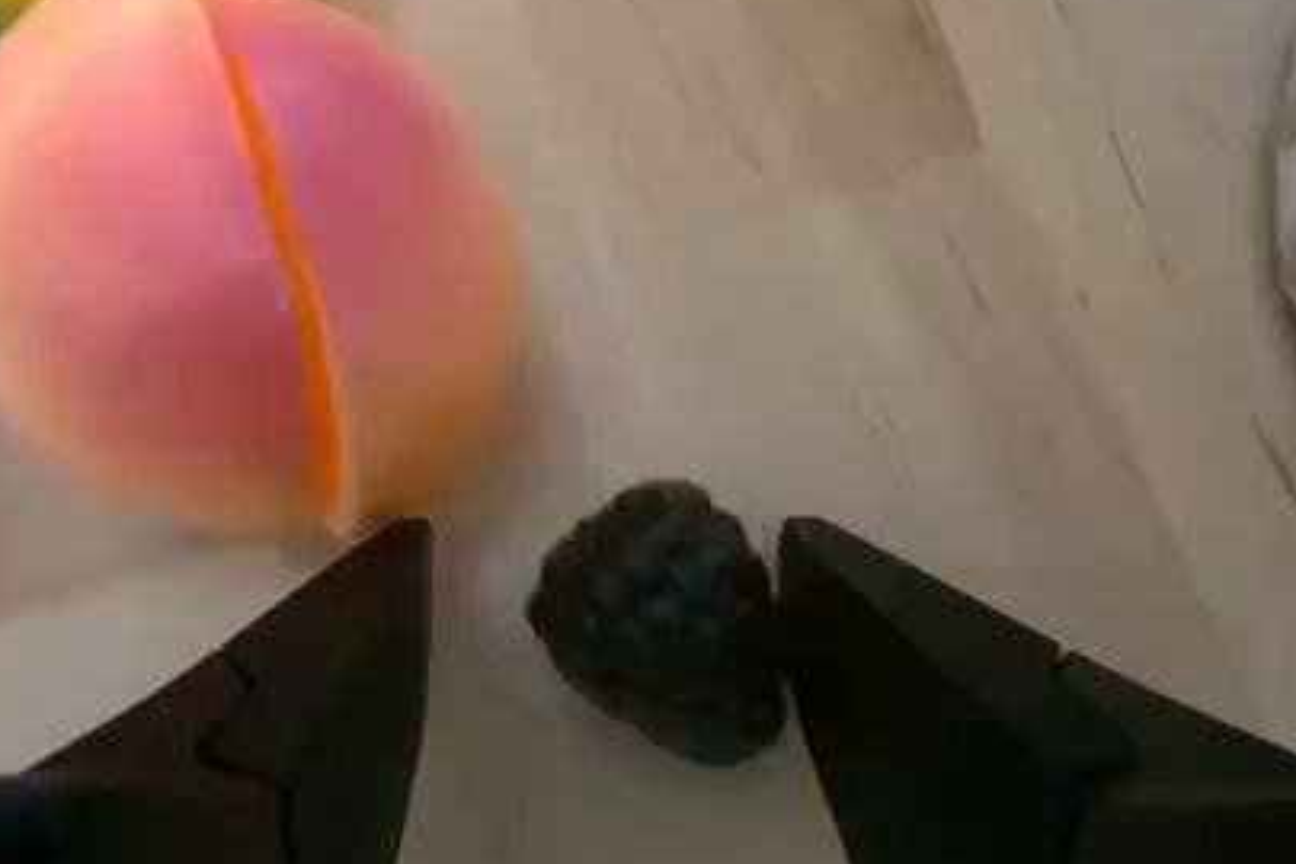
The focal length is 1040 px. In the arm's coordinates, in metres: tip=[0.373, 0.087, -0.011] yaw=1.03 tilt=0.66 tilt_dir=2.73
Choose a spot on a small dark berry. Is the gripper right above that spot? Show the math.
Small dark berry: at (664, 612)
Spot straight below the gripper: (628, 559)
Offset right in the image ≈ 0.003 m
Offset up in the image ≈ -0.007 m
Image right, in the arm's axes = (cos(yaw), sin(yaw)) = (cos(1.03), sin(1.03)) = (0.515, 0.857)
Image up, in the arm's axes = (-sin(yaw), cos(yaw)) = (-0.857, 0.515)
Move = offset right × image right + offset up × image up = 0.003 × (0.515, 0.857) + (-0.007) × (-0.857, 0.515) = (0.008, -0.001) m
New position = tip + move = (0.373, 0.087) + (0.008, -0.001) = (0.381, 0.086) m
Distance to move = √(0.008² + (-0.001)²) = 0.008 m
Lined up (within 0.02 m)? 0.008 < 0.02, so yes
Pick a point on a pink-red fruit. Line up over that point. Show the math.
Pink-red fruit: at (228, 248)
Spot straight below the gripper: (628, 559)
Offset right in the image ≈ -0.032 m
Offset up in the image ≈ 0.020 m
Image right, in the arm's axes = (cos(yaw), sin(yaw)) = (cos(1.03), sin(1.03)) = (0.515, 0.857)
Image up, in the arm's axes = (-sin(yaw), cos(yaw)) = (-0.857, 0.515)
Move = offset right × image right + offset up × image up = -0.032 × (0.515, 0.857) + 0.020 × (-0.857, 0.515) = (-0.034, -0.017) m
New position = tip + move = (0.373, 0.087) + (-0.034, -0.017) = (0.339, 0.070) m
Distance to move = √((-0.034)² + (-0.017)²) = 0.038 m
Lined up before moving (within 0.02 m)? 0.038 ≥ 0.02, so no
